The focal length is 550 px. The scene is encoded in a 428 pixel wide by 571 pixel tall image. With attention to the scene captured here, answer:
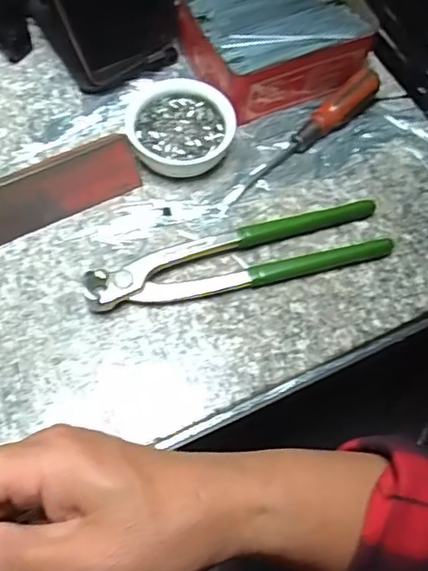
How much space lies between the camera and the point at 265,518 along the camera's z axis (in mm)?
222

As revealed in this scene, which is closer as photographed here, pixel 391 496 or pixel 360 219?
pixel 391 496

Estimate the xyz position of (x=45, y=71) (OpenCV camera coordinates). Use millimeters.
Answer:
(-131, -166, 426)

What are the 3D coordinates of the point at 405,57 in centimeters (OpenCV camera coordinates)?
(15.3, -18.1, 45.4)

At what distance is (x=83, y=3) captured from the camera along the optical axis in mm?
369

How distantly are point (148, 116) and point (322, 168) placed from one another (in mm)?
130

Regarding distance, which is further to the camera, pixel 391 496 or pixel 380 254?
pixel 380 254

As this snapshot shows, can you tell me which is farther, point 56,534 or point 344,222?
point 344,222

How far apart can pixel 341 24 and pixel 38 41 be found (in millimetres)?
234

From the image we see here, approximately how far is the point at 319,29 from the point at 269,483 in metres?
0.33

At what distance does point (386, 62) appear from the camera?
1.487 feet

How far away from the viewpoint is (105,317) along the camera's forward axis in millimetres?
340

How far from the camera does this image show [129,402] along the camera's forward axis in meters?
0.32

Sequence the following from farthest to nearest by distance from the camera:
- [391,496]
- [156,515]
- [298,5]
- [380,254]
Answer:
[298,5]
[380,254]
[391,496]
[156,515]

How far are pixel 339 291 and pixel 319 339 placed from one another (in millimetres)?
37

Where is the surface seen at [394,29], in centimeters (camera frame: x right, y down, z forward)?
(14.7, -20.8, 46.3)

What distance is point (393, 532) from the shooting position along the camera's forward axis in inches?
9.36

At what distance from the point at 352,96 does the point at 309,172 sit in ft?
0.21

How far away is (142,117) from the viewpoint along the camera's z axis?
1.291 feet

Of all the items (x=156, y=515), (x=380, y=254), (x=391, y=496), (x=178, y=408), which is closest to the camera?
(x=156, y=515)

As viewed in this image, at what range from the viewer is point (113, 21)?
0.38m

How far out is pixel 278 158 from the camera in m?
0.40

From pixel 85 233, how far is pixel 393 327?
20.8 cm
